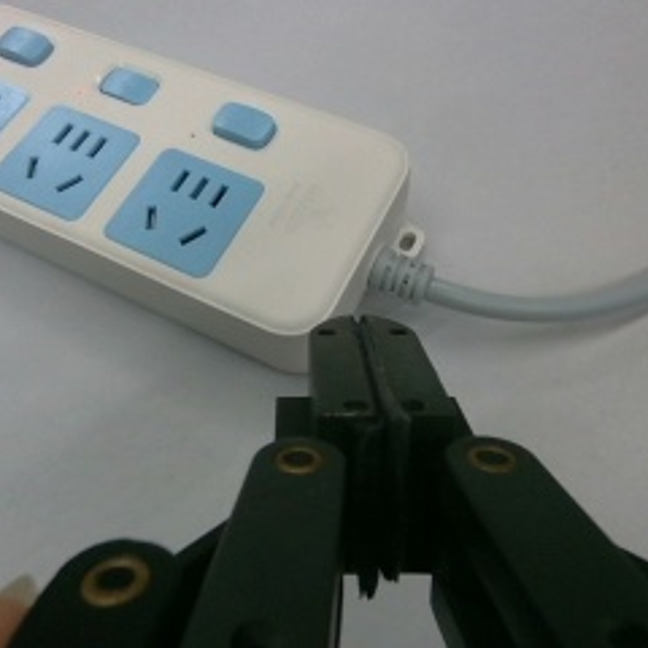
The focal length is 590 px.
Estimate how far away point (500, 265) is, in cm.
18.9
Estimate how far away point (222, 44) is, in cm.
23.2
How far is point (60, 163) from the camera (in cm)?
17.1
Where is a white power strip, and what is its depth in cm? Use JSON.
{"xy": [211, 195], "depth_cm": 16.3}
